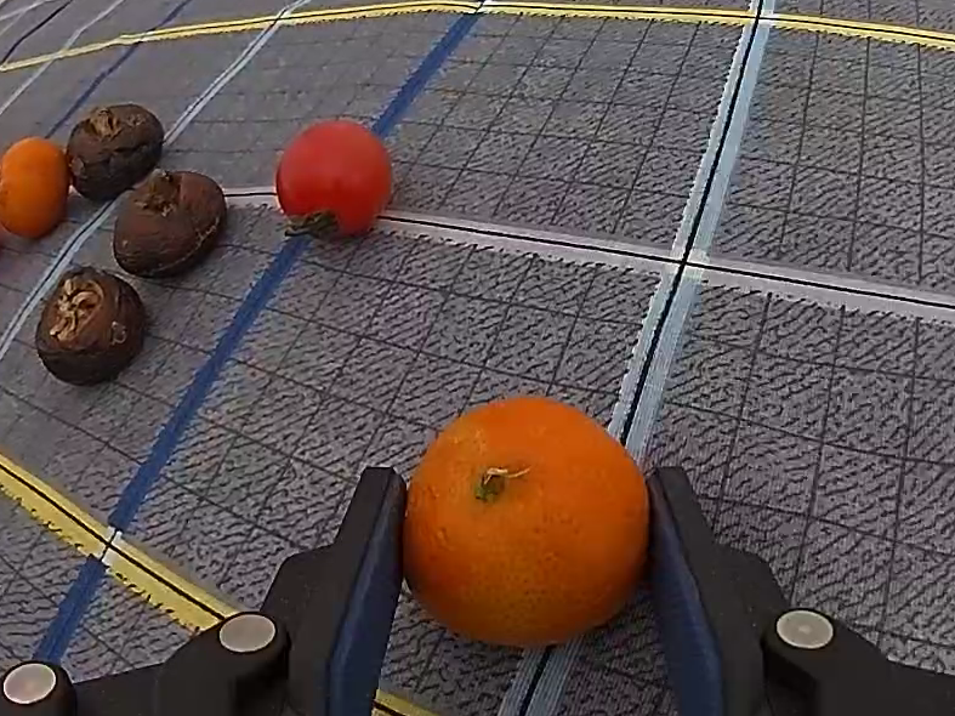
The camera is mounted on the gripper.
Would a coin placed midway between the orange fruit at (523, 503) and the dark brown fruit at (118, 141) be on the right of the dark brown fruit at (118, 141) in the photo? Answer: Yes
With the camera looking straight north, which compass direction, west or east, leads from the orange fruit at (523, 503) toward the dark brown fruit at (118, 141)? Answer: West
